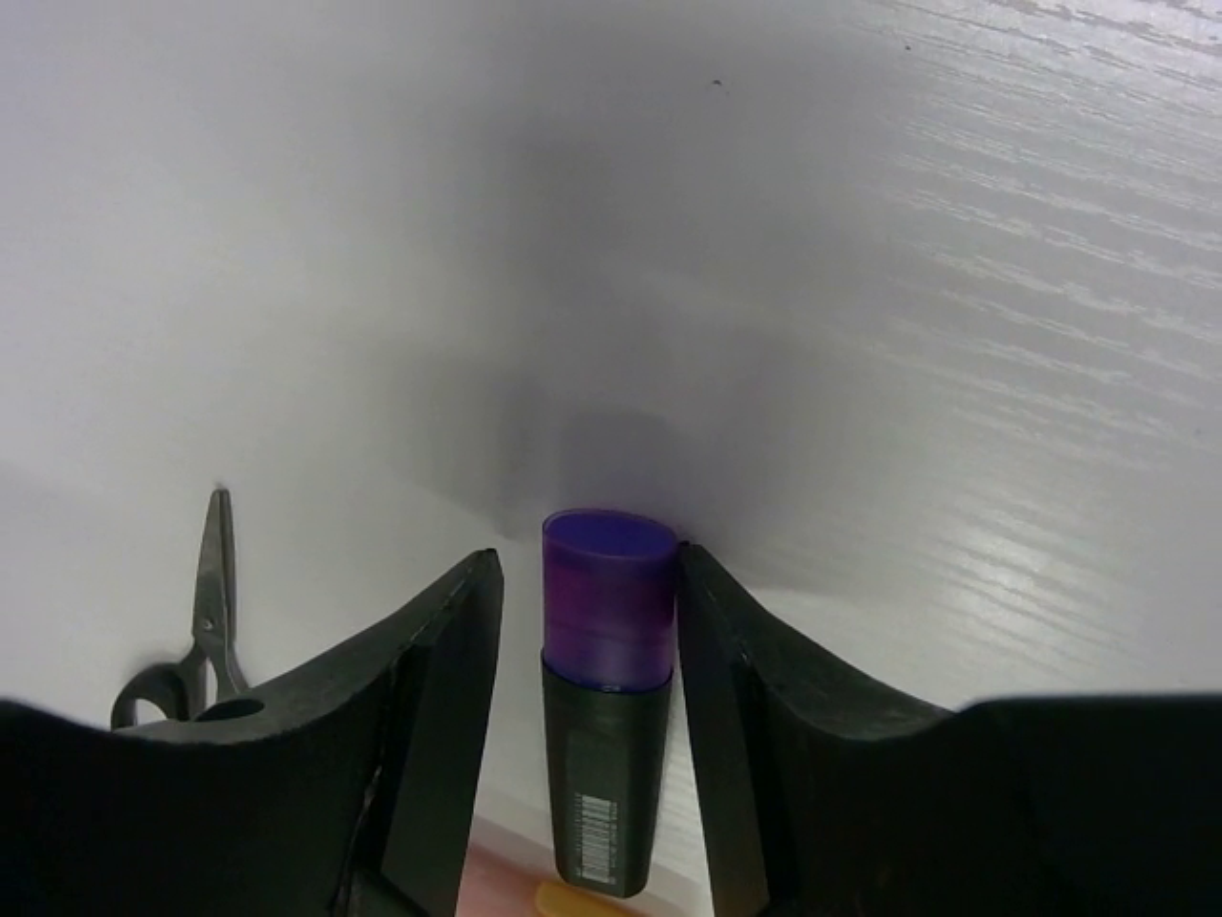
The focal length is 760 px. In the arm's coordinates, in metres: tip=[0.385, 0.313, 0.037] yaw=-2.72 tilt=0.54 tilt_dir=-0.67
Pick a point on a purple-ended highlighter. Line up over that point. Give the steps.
Purple-ended highlighter: pixel (608, 562)
Spot straight below the gripper: (588, 562)
Offset right in the picture: about 0.007 m
Offset up in the picture: about 0.007 m
Picture right, in the arm's axes = (cos(yaw), sin(yaw)) = (cos(-2.72), sin(-2.72)) = (-0.912, -0.409)
Picture up, in the arm's axes = (-sin(yaw), cos(yaw)) = (0.409, -0.912)
Move = offset right * picture right + offset up * picture up = 0.007 * (-0.912, -0.409) + 0.007 * (0.409, -0.912) = (-0.004, -0.009) m
Target = tip + move = (0.385, 0.313) + (-0.004, -0.009) = (0.381, 0.304) m
Length of the move = sqrt((-0.004)^2 + (-0.009)^2) = 0.010 m
Lined up to begin with (within 0.02 m)? 0.010 < 0.02, so yes
